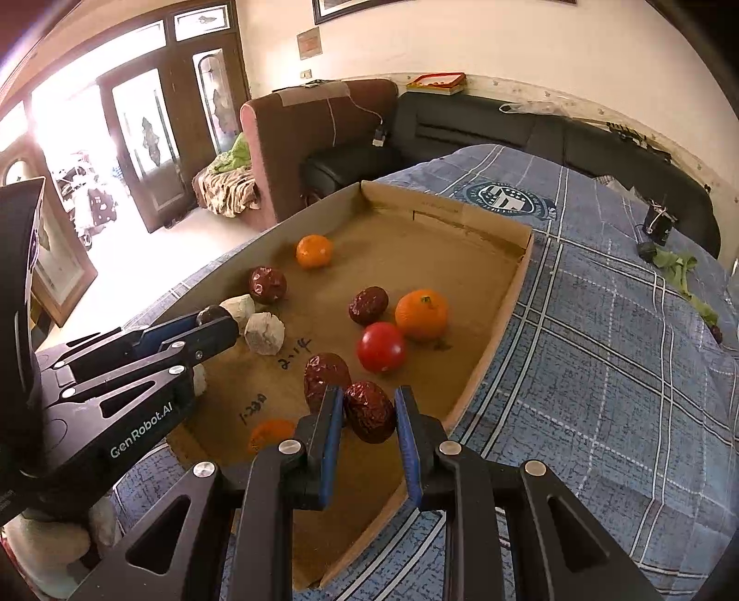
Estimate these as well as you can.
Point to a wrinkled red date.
column 370, row 414
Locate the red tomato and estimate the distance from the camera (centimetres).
column 381, row 347, 15.8 cm
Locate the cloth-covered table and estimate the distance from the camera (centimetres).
column 601, row 370, 15.6 cm
